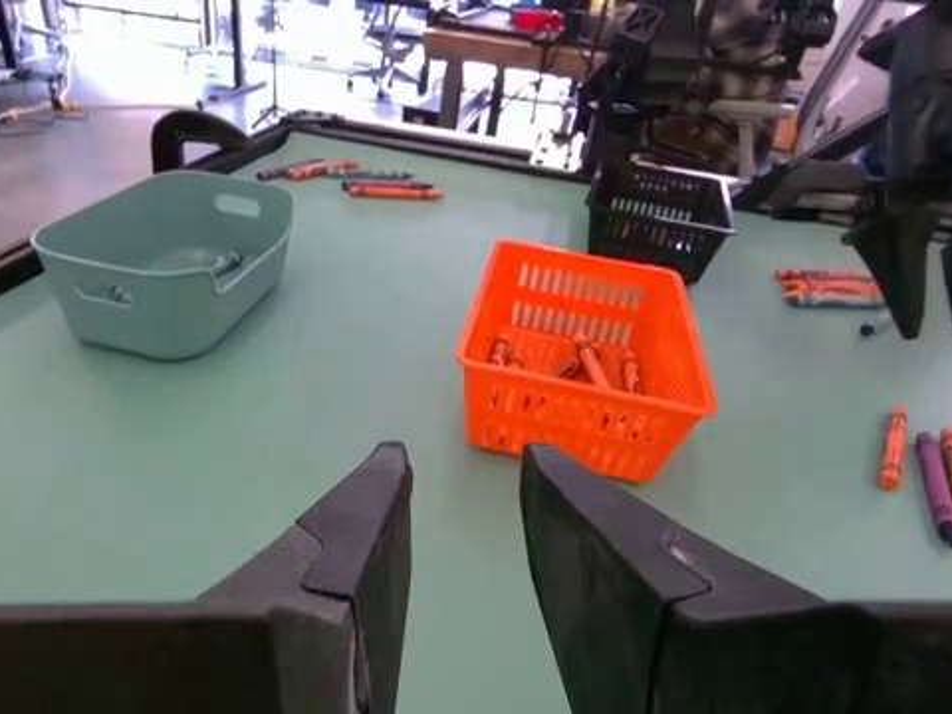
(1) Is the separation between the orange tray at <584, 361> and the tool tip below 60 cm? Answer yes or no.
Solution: yes
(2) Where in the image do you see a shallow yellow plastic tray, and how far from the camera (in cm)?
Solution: I don't see any shallow yellow plastic tray in this image.
